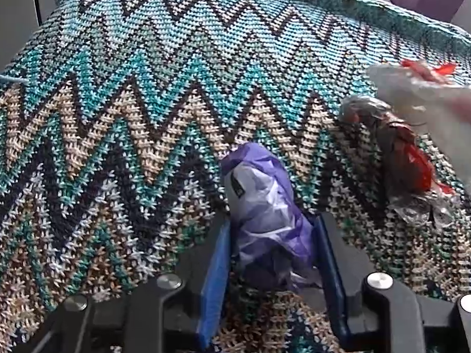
Input: Is the width of the crumpled purple plastic bag above 4 centimetres? (yes/no)
Output: no
Input: Say the depth of the zigzag knitted cloth. (in cm)
Output: 15.8
Input: Compare the depth of the crumpled purple plastic bag and the zigzag knit blanket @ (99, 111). Which is farther?
Output: zigzag knit blanket
